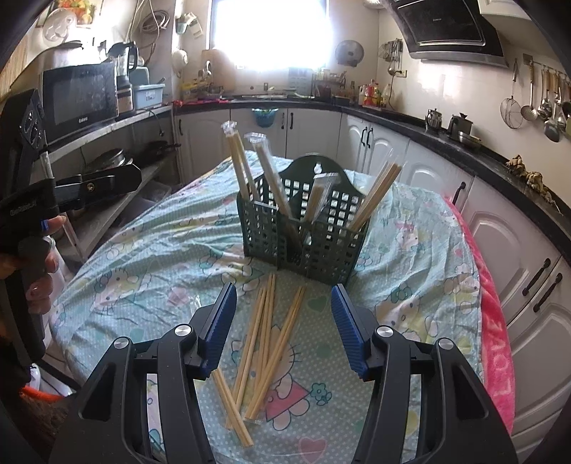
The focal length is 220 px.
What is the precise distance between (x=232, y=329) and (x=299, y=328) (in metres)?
0.08

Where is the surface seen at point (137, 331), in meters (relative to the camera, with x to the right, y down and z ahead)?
(-0.196, 0.130, 0.224)

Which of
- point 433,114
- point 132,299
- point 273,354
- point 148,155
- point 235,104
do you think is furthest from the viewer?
point 235,104

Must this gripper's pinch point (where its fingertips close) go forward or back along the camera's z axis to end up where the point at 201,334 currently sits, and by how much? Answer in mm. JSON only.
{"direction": "back", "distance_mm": 51}

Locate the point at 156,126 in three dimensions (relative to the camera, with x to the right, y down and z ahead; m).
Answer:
(-0.957, -0.816, 1.304)

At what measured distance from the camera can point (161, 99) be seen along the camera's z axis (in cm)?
112.5

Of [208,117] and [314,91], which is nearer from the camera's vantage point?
[208,117]

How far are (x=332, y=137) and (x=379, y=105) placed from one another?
1.862 ft

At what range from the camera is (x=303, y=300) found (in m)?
0.29

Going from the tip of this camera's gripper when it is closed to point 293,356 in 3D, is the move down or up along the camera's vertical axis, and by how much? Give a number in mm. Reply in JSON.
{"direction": "down", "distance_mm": 103}

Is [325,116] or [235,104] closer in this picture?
[235,104]

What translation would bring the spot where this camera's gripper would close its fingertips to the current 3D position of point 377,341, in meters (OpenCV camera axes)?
(0.036, 0.006, -0.055)

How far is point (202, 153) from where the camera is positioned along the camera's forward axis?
4.905 ft

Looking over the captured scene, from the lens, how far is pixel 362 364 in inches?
2.69

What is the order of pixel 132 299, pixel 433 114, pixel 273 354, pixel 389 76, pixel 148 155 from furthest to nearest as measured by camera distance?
pixel 389 76 > pixel 148 155 > pixel 433 114 > pixel 132 299 > pixel 273 354

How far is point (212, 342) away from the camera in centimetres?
7.8

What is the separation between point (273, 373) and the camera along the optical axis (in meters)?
0.20

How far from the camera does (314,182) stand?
19.4 cm

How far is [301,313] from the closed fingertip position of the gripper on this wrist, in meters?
0.16

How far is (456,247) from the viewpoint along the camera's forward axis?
0.37m

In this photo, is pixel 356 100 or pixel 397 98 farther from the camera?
pixel 356 100

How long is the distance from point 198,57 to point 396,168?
6.975 feet

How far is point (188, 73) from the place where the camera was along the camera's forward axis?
144.8 cm

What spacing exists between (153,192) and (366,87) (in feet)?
6.10

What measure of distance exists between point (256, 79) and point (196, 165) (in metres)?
0.99

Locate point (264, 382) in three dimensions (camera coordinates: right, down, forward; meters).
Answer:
(-0.020, 0.155, 0.192)

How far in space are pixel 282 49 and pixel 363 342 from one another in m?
2.26
